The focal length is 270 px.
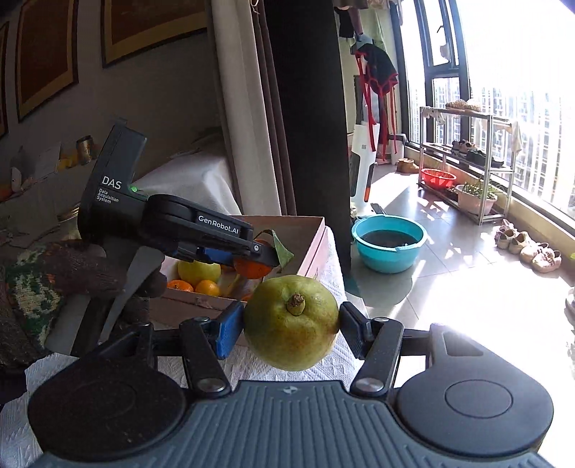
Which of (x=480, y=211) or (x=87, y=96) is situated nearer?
(x=87, y=96)

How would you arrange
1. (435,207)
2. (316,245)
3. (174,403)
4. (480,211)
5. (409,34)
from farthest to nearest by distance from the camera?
(409,34) → (435,207) → (480,211) → (316,245) → (174,403)

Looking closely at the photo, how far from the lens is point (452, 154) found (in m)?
1.679

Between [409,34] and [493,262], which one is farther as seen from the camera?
[409,34]

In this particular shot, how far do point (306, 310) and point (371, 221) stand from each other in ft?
4.400

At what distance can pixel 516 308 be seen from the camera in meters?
0.857

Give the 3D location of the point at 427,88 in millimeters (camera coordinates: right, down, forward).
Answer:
(1509, -1693, 2301)

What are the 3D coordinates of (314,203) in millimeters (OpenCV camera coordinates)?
(99, -160, 1081)

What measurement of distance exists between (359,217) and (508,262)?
3.083ft

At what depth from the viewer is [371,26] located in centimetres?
220.6

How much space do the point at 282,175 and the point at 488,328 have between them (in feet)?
3.212

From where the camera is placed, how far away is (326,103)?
88.2 cm

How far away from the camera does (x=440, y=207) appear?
6.012 feet

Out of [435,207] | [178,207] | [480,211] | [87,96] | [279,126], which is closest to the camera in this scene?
[178,207]

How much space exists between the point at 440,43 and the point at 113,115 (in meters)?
2.834

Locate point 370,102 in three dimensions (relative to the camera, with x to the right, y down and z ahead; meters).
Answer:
(0.422, -0.735, 1.225)

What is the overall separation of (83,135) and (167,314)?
1.503 m

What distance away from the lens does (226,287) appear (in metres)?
0.359

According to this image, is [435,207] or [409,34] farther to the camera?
[409,34]

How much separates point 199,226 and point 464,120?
8.479 ft

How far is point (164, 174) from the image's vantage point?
549 mm

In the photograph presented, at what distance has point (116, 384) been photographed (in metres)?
0.048

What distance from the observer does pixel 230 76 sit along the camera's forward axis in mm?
520
